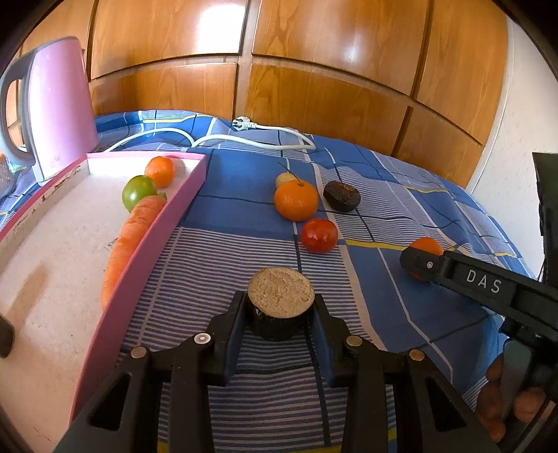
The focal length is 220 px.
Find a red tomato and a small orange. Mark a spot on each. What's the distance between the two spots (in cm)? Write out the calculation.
Red tomato: at (318, 235), depth ~ 15.6 cm
Small orange: at (159, 171), depth ~ 17.6 cm
Offset in the image plane ~ 15.7 cm
Depth offset = 17.6 - 15.6 = 2.0 cm
Distance = sqrt(offset in the image plane**2 + depth offset**2) = sqrt(15.7**2 + 2.0**2) = 15.8 cm
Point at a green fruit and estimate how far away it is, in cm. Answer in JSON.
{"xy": [138, 191], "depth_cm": 14.3}
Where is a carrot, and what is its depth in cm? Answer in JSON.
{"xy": [130, 237], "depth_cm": 10.5}
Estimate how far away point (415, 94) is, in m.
0.336
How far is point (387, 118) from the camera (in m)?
0.388
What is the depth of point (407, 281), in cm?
15.7
